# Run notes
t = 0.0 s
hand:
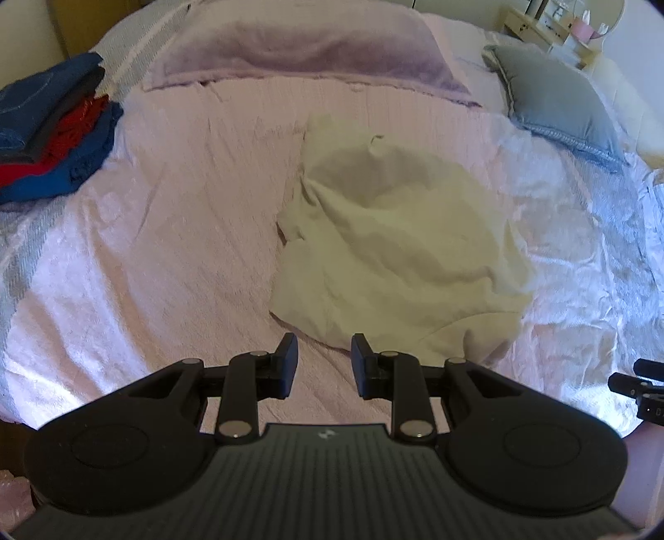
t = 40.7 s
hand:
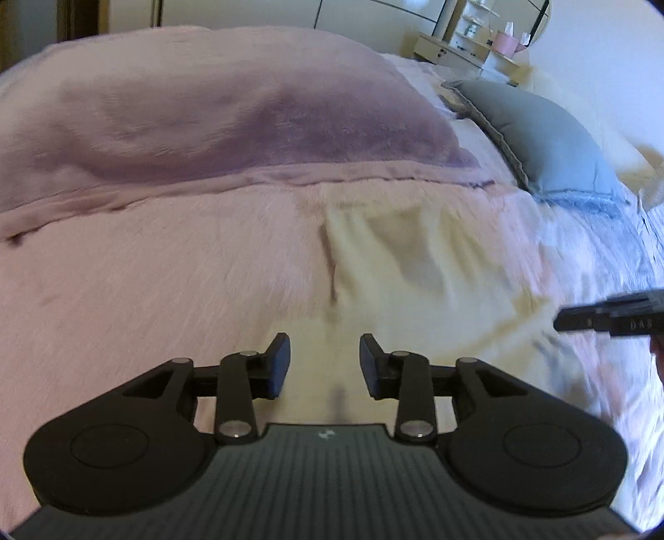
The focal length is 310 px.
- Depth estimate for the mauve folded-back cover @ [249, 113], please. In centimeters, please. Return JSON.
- {"answer_cm": 27.7}
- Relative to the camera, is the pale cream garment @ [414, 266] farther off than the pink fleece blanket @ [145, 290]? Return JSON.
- {"answer": true}
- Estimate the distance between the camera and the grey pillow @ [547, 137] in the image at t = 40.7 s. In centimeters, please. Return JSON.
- {"answer_cm": 50.5}
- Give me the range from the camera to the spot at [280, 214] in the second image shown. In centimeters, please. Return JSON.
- {"answer_cm": 28.3}
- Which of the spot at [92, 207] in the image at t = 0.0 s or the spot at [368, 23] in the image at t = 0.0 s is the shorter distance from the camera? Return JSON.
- {"answer": "spot at [92, 207] in the image at t = 0.0 s"}
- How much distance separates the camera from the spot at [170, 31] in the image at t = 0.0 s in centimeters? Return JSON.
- {"answer_cm": 50.0}
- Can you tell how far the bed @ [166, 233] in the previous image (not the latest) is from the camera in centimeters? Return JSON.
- {"answer_cm": 38.3}
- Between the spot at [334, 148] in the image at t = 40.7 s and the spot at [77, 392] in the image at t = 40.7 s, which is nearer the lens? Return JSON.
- {"answer": "spot at [77, 392] in the image at t = 40.7 s"}
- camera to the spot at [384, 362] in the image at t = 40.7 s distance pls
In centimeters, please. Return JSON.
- {"answer_cm": 10.6}
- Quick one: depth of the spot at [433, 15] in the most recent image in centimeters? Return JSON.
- {"answer_cm": 142.6}
